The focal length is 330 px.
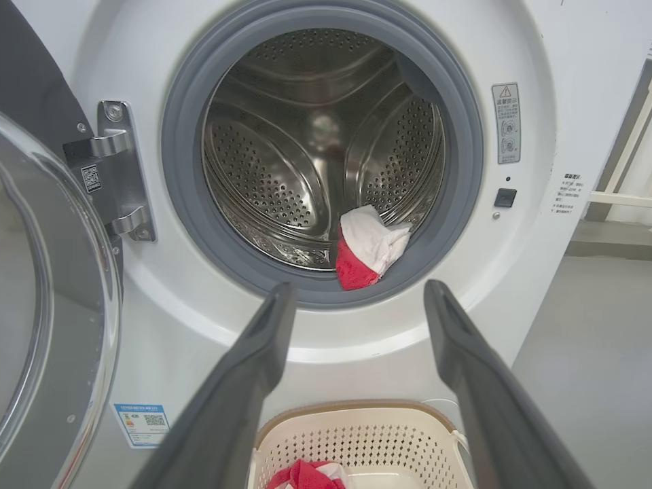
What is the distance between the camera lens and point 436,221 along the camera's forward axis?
412 mm

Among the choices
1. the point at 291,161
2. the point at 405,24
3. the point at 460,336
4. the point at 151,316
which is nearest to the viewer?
the point at 460,336

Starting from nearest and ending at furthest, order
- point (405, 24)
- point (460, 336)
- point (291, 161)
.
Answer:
point (460, 336)
point (405, 24)
point (291, 161)

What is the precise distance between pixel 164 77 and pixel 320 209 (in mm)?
482

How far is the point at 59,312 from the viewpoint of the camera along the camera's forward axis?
25.7cm

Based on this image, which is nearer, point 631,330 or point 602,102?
point 602,102

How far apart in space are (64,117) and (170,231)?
149 mm

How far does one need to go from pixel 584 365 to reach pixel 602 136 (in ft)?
2.39

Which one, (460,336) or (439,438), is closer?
(460,336)

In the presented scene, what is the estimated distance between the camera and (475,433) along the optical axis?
0.06 metres

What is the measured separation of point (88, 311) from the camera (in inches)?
9.43

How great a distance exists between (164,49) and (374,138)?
46.0cm

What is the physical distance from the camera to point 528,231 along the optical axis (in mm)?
383

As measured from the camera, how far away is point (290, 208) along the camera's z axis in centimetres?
77.5

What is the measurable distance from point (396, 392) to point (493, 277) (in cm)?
23.6

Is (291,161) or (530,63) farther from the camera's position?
(291,161)

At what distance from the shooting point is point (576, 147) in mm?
336

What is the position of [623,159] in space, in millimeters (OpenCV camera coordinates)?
(1368, -396, 1384)

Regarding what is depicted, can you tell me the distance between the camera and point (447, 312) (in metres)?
0.09

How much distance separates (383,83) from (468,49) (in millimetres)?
347

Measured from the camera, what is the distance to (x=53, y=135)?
0.873ft

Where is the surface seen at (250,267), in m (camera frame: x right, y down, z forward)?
(-0.093, 0.031, 0.427)

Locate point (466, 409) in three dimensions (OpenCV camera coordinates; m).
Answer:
(0.030, 0.036, 0.067)
